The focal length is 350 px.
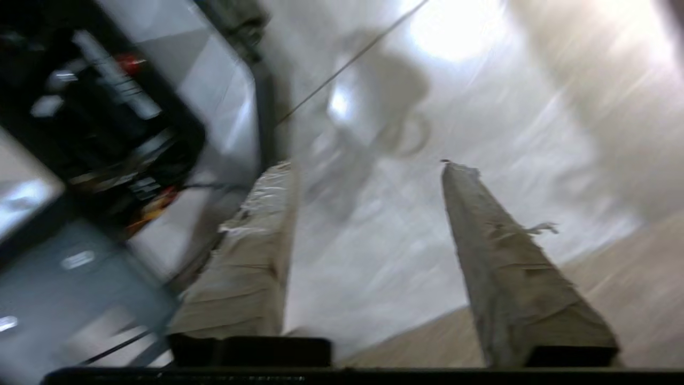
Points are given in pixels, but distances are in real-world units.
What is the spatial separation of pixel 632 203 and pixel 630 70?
0.117m

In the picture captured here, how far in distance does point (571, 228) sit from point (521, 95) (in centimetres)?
13.7

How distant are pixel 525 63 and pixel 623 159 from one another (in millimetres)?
121

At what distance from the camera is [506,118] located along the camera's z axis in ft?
1.020

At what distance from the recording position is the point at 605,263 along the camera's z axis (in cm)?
33.3

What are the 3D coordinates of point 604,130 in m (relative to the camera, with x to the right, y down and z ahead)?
(0.223, -0.055, 0.295)

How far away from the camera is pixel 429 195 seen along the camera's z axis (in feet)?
1.203

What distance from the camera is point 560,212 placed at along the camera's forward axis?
12.85 inches

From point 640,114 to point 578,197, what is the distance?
83 mm

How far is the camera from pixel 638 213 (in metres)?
0.309

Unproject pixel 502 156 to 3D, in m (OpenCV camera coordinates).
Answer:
(0.146, -0.035, 0.323)

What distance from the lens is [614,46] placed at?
27.6cm

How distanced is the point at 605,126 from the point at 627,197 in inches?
2.72

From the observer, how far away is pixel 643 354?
1.162ft

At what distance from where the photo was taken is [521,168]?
322 millimetres

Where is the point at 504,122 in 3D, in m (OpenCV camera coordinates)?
(0.144, -0.065, 0.312)

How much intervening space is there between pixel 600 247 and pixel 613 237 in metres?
0.015

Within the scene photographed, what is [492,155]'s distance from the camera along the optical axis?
1.065 feet
